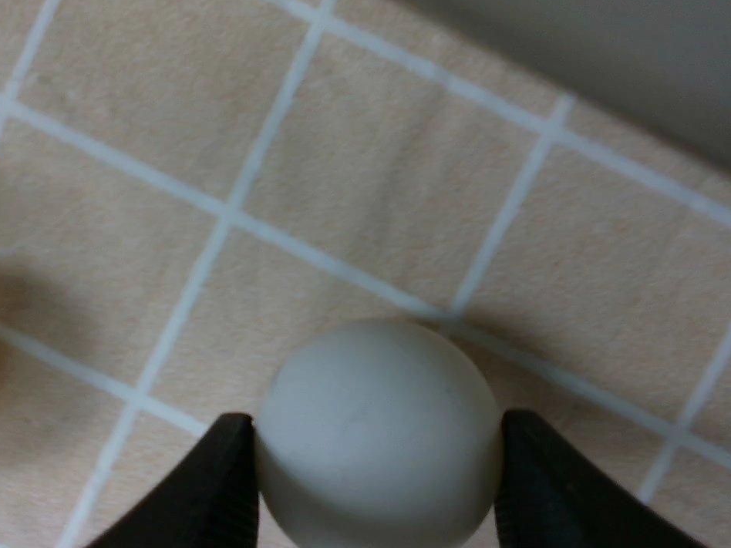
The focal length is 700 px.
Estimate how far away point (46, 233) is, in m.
0.134
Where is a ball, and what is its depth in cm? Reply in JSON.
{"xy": [379, 418], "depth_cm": 9.9}
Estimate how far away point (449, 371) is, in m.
0.107
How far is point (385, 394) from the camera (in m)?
0.101
